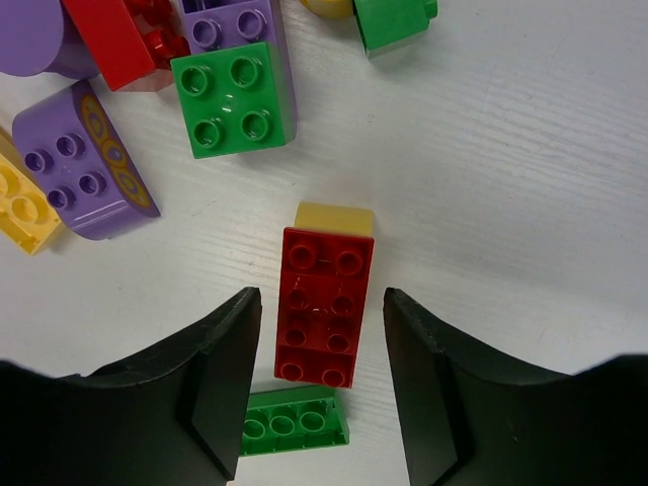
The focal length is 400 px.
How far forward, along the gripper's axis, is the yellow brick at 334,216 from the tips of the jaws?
3.2 centimetres
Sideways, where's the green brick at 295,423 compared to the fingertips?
left by 1.3 centimetres
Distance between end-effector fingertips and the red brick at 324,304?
0.4 centimetres
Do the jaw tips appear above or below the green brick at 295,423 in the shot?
above
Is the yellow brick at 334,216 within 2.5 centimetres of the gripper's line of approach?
yes
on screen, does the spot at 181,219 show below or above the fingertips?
above
